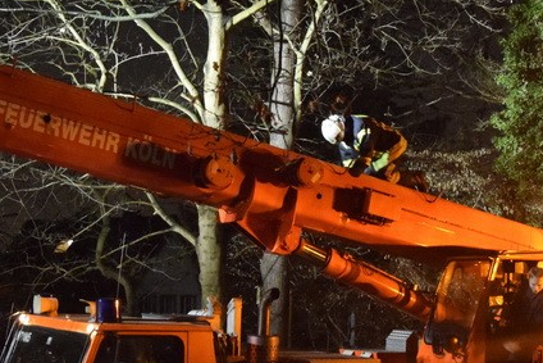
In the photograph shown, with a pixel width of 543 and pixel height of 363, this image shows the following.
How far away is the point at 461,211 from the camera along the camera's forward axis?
8.30 m

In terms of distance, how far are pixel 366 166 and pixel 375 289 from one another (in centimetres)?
129

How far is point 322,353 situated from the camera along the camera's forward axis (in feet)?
27.0

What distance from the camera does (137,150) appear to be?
649 cm

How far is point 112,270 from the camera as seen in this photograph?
13.7 metres

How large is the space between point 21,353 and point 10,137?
228 centimetres

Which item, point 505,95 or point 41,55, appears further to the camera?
point 505,95

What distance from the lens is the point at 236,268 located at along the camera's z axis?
15391 mm

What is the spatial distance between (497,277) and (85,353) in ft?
12.2

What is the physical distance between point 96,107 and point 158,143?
1.64ft

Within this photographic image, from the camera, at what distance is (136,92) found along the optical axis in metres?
11.8

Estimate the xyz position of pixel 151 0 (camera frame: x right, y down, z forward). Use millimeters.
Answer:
(-1432, -2135, 11913)

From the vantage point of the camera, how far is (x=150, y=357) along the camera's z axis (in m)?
6.64

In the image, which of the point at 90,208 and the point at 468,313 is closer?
the point at 468,313

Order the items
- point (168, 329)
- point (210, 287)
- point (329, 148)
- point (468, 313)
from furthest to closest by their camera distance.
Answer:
point (329, 148), point (210, 287), point (468, 313), point (168, 329)

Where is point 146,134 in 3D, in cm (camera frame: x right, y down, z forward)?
(-83, -31, 656)

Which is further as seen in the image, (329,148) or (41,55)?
(329,148)

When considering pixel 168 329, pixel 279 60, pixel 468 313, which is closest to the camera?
pixel 279 60

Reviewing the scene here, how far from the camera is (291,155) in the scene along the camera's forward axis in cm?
732

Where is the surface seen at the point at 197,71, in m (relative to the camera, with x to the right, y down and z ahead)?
(-0.89, -1.32, 12.02)

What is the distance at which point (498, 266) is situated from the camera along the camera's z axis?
8351mm

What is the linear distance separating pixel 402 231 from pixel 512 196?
7.43 m

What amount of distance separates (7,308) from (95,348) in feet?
33.8
